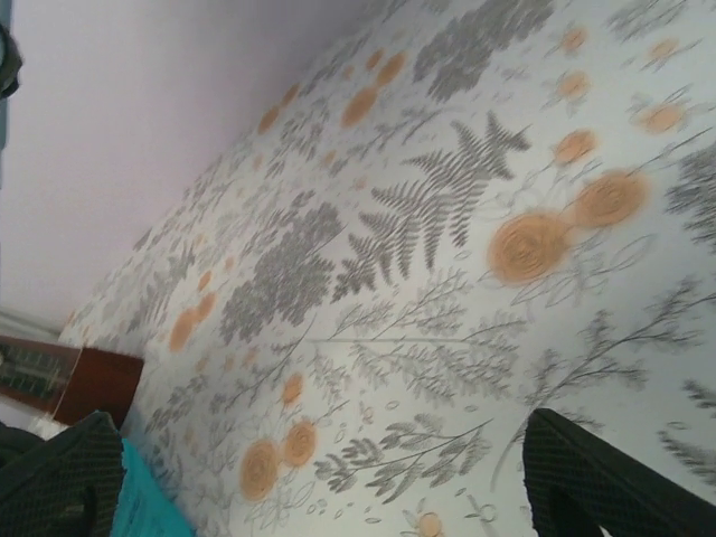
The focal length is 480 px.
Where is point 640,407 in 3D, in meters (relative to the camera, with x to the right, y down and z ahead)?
(0.102, 0.051, 0.182)

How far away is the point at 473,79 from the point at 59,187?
58.7 centimetres

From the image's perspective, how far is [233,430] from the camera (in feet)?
1.14

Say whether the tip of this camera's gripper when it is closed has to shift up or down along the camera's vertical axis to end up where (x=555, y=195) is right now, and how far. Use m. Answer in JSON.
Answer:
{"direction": "up", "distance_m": 0.071}

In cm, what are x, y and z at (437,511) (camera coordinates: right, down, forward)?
(3.5, 10.8, 21.5)

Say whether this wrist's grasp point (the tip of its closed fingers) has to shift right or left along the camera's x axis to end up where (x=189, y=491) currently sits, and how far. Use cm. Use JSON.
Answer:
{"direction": "left", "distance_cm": 12.1}

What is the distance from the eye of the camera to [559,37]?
29.4cm

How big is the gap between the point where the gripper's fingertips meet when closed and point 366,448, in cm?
17.4

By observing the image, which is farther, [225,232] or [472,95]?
[225,232]

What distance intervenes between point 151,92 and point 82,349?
310 millimetres

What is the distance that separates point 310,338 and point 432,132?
165mm

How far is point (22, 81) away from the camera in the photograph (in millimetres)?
523

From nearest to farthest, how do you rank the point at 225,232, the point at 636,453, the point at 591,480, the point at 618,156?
the point at 591,480, the point at 636,453, the point at 618,156, the point at 225,232

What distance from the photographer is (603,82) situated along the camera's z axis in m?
0.26

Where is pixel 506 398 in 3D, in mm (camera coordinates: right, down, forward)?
(65, 58, 217)

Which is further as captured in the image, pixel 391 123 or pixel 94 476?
pixel 391 123

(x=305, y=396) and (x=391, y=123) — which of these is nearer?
(x=305, y=396)

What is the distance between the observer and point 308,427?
293 millimetres

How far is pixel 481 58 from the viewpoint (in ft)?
1.10

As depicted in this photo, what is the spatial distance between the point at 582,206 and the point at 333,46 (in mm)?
383

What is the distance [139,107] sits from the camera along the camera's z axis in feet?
1.87

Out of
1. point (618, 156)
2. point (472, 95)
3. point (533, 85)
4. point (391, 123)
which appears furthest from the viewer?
point (391, 123)

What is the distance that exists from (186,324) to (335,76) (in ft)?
0.97

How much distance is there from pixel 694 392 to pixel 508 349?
0.233ft

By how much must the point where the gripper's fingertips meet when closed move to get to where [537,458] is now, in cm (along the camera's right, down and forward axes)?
(4.0, 0.1, -0.1)

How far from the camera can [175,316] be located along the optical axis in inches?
20.03

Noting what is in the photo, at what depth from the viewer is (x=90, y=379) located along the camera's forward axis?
0.47 meters
